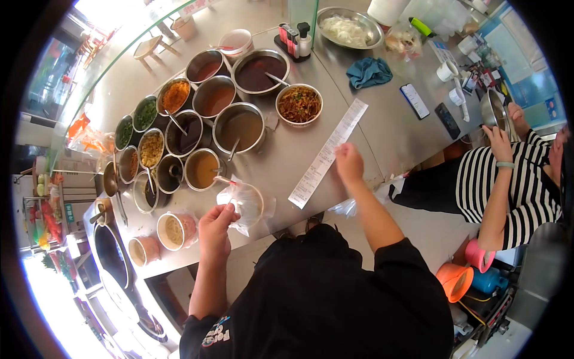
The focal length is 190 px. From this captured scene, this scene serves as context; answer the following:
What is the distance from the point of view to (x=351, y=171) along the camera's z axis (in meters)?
0.46

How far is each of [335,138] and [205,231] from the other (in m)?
0.47

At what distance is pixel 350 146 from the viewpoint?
48.5cm

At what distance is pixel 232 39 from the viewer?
494mm

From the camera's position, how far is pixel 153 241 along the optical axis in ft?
1.86

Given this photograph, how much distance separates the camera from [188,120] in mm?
567

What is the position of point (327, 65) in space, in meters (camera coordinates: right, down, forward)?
(0.150, -0.523, 0.681)

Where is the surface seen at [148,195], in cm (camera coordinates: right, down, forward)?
(-56.4, 4.5, 55.9)

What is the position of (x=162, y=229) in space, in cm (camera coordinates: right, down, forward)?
(-45.6, 15.8, 51.3)

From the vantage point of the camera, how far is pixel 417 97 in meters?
0.57

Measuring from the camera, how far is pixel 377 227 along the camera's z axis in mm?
382

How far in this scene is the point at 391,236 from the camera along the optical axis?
0.36 metres

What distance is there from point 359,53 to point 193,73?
72.4 centimetres

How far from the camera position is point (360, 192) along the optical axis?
43.3 centimetres

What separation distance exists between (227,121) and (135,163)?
1.623ft

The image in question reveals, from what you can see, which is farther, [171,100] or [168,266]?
[168,266]

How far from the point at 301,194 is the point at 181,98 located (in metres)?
0.58

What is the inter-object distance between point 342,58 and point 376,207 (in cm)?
68.2

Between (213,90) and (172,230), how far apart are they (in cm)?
51.4
